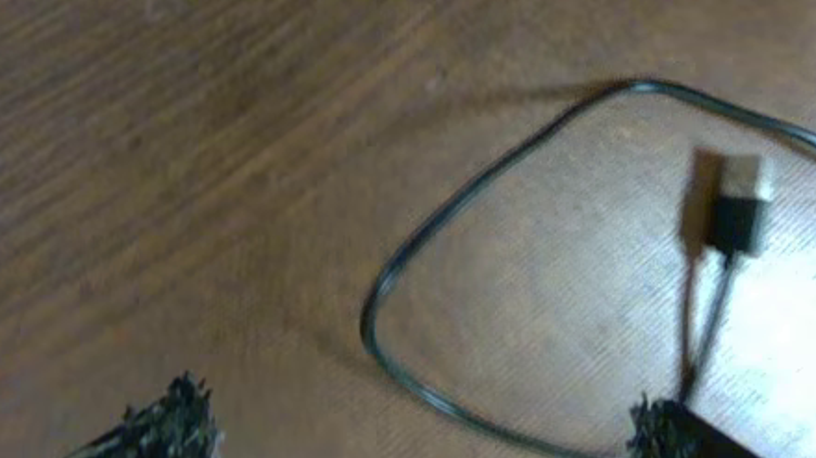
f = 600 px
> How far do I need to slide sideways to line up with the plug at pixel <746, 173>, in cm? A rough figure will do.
Right: 9 cm.
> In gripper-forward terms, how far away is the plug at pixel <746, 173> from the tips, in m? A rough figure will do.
0.09 m.
